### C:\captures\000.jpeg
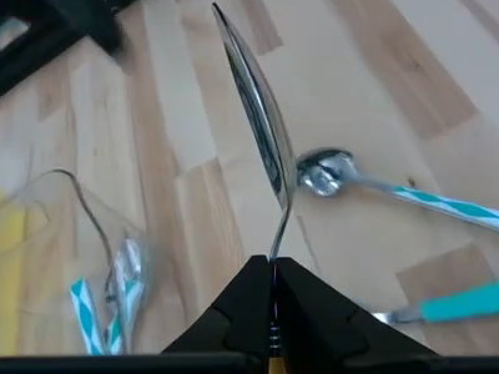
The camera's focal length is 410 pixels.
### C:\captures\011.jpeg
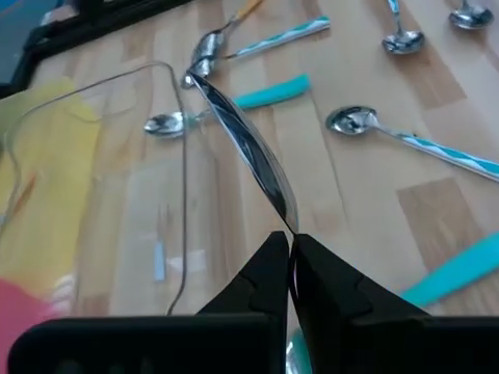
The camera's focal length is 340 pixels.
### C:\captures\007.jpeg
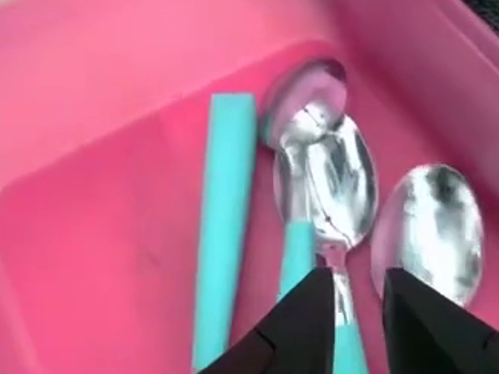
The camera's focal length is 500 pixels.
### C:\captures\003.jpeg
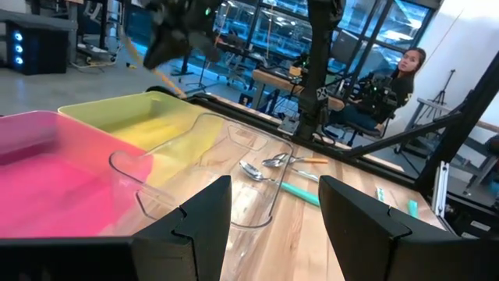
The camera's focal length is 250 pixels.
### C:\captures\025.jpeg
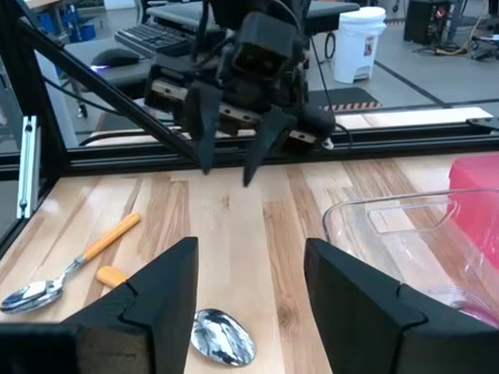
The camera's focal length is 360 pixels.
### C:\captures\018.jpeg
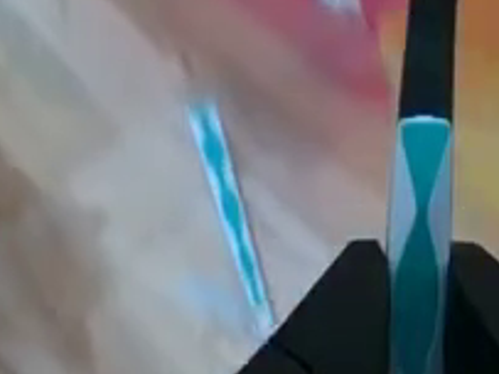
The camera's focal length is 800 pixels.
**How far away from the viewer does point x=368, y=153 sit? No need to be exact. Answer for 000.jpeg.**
28 cm

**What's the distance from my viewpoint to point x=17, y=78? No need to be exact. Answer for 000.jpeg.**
54 cm

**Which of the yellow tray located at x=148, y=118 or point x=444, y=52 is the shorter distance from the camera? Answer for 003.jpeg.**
The yellow tray located at x=148, y=118

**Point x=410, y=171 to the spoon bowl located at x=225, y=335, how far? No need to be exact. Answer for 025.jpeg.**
38 cm

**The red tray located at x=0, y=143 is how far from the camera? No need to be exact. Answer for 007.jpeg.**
20 cm

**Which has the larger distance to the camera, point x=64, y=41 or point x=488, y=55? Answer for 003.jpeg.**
Point x=488, y=55

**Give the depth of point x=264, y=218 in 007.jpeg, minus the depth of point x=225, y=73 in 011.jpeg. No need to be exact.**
-23 cm

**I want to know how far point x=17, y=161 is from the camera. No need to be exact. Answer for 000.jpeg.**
46 cm

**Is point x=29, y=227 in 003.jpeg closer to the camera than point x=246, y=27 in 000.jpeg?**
Yes

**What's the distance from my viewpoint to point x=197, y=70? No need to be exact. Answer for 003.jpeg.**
420 cm

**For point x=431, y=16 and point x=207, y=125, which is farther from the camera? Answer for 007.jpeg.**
Point x=207, y=125

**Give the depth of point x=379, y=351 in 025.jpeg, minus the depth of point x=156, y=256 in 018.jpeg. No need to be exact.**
-30 cm

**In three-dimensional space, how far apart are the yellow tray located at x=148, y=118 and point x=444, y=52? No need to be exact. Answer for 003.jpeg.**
469 cm

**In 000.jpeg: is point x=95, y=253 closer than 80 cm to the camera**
Yes

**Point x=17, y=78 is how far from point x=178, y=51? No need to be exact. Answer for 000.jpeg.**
27 cm

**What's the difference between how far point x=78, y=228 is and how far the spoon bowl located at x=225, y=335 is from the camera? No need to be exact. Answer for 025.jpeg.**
14 cm

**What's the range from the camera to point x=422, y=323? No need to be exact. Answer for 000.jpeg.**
22 cm

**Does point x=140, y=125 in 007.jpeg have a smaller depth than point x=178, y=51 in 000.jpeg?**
Yes

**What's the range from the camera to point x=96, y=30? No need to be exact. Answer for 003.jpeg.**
368 cm

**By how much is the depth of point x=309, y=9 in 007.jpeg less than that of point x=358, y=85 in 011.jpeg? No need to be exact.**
11 cm

